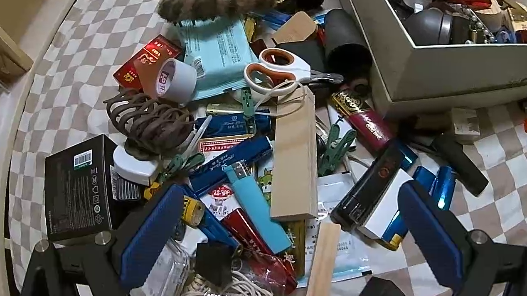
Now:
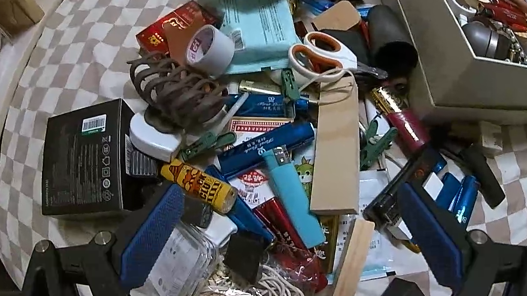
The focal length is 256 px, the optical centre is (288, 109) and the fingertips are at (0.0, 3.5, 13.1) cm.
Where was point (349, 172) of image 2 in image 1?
[305, 178]
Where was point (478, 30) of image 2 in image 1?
[431, 17]
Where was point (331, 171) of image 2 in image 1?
[288, 179]
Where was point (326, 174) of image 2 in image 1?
[284, 182]
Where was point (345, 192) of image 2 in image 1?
[302, 198]
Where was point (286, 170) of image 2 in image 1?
[246, 183]
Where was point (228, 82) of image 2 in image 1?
[197, 107]
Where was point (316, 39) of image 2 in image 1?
[273, 55]
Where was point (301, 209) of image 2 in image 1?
[263, 217]
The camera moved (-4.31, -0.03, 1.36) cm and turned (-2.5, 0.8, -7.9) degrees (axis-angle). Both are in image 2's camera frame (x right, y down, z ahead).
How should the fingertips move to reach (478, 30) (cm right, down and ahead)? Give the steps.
Match in image 1: (431, 17)
Lens distortion: too large to triangulate
Estimated depth: about 18.6 cm
Right of the camera: about 18.1 cm
Down from the camera: about -7.6 cm
Offset = (right, down, depth) - fingertips = (18.1, -7.6, 18.6) - (0.0, 3.5, 13.1) = (18.1, -11.1, 5.5) cm
Between the fingers? no
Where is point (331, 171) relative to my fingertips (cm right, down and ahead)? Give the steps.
Match in image 1: (288, 179)
Lens distortion: small
Without the rotation = (288, 179) rotated by (2.5, -0.8, 7.9) degrees = (276, 166)
Disparity in x = 276 - 331 = -55 px
Pixels from centre = 276 - 288 = -12 px
Depth = (focal length * move right - pixels from centre * move ahead) / disparity = (256 * (-4.31) - (-12) * 1.36) / (-55) = (-1103.36 - (-16.32)) / (-55) = -1087.04 / (-55) = 19.8 cm
Right of the camera: about 3.4 cm
Down from the camera: about 5.0 cm
Offset = (right, down, depth) - fingertips = (3.4, 5.0, 19.8) - (0.0, 3.5, 13.1) = (3.4, 1.5, 6.7) cm
Between the fingers? no
